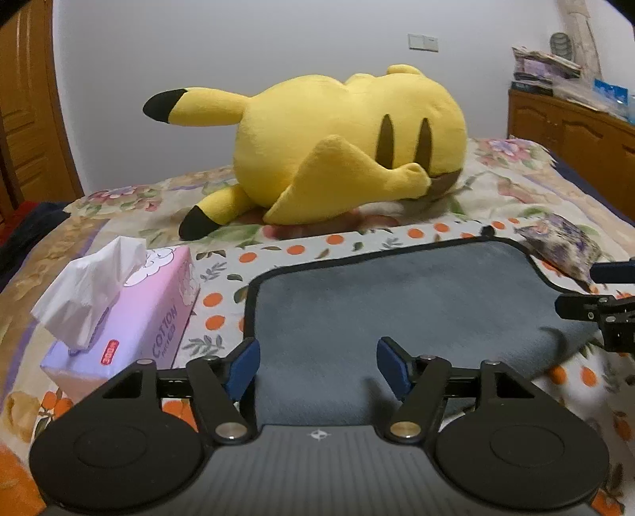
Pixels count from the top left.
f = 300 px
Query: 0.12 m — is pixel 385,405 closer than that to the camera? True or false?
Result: False
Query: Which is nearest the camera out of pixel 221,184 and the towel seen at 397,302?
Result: The towel seen at 397,302
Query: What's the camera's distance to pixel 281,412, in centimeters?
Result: 15.3 cm
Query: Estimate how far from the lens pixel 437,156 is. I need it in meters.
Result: 0.396 m
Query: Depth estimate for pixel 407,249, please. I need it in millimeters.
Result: 322 mm
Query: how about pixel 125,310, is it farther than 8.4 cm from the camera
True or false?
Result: True
